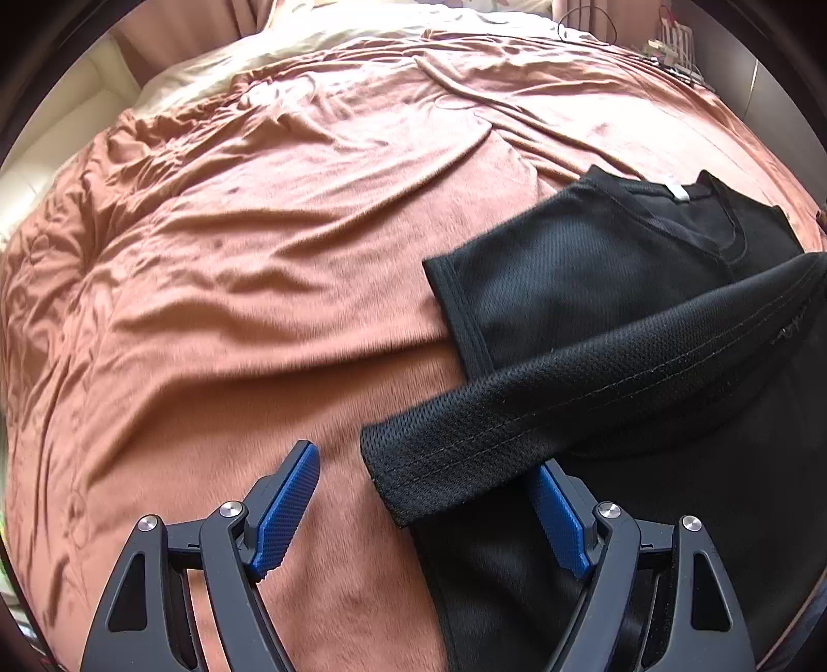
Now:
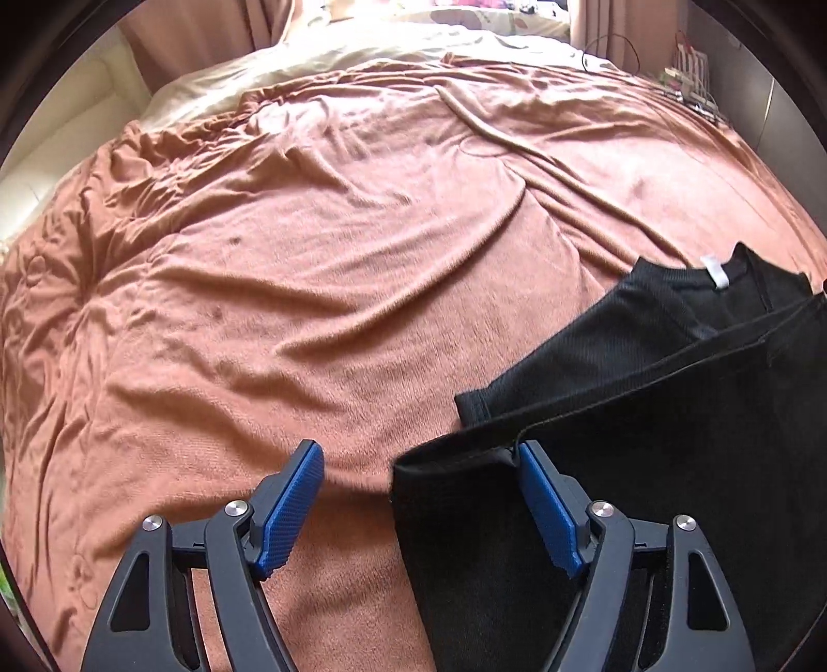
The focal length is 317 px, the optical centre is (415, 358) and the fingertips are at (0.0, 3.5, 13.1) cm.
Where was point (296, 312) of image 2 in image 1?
[289, 227]
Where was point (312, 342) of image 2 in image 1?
[301, 243]
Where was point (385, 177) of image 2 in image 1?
[367, 130]
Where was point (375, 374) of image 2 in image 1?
[354, 260]
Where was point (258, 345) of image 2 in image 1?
[254, 255]
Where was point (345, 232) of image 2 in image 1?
[331, 170]
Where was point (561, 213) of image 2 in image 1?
[523, 145]
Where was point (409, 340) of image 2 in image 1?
[384, 234]
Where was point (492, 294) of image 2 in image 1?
[457, 199]
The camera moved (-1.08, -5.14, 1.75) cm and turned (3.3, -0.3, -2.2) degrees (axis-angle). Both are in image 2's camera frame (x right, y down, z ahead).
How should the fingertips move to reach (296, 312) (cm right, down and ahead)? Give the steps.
Same point in image 1: (289, 227)
Lens distortion: too large to triangulate
Depth: about 17.0 cm
Right of the camera: about -6.7 cm
Down from the camera: about -2.6 cm
Offset = (right, down, depth) - fingertips = (-6.7, -2.6, 17.0) - (0.0, 3.5, 13.1) = (-6.7, -6.1, 3.9) cm
Between the fingers? no
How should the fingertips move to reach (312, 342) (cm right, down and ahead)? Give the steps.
Same point in image 1: (301, 243)
Lens distortion: too large to triangulate
Depth: about 15.6 cm
Right of the camera = (x - centre x) * depth / focal length = (312 - 415) * 15.6 / 317 = -5.1 cm
Down from the camera = (y - centre y) * depth / focal length = (342 - 358) * 15.6 / 317 = -0.8 cm
Offset = (right, down, depth) - fingertips = (-5.1, -0.8, 15.6) - (0.0, 3.5, 13.1) = (-5.1, -4.3, 2.5) cm
Between the fingers? no
